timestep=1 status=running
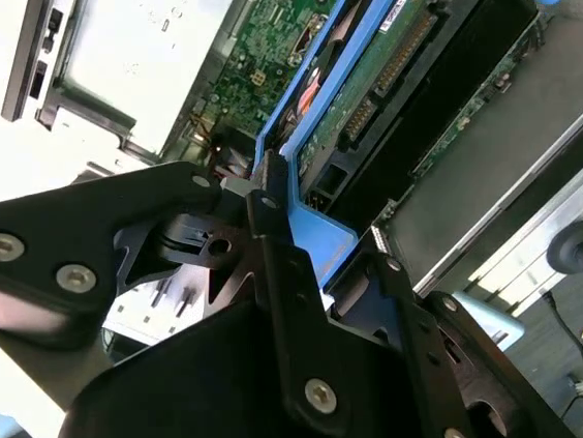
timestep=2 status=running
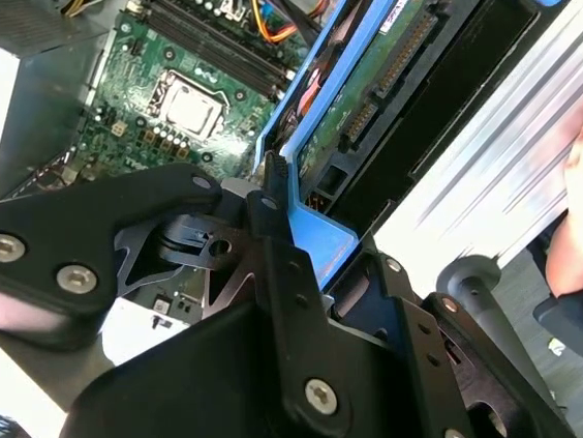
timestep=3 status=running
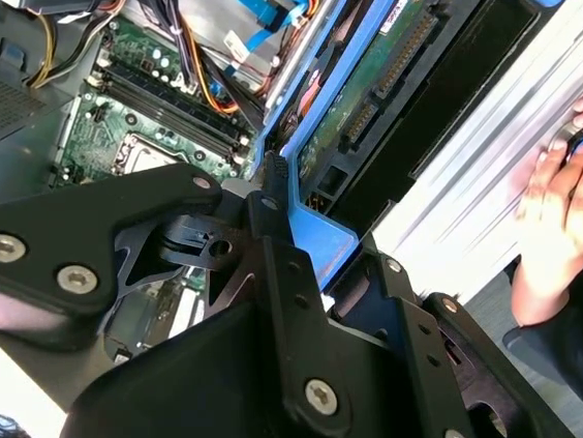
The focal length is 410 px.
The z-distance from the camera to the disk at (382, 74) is 12.7 cm.
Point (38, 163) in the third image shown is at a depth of 39.5 cm.
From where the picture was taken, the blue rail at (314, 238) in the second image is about 13.4 cm away.
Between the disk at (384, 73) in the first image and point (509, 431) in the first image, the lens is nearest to point (509, 431) in the first image.
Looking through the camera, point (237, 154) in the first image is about 34.9 cm away.
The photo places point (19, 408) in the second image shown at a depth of 6.4 cm.
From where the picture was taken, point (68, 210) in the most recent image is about 7.9 cm away.
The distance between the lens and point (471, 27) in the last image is 11.9 cm.
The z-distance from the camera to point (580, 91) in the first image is 29.7 cm.
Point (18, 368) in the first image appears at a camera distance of 6.2 cm.
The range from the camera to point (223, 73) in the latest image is 33.5 cm.
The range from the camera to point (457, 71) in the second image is 12.5 cm.
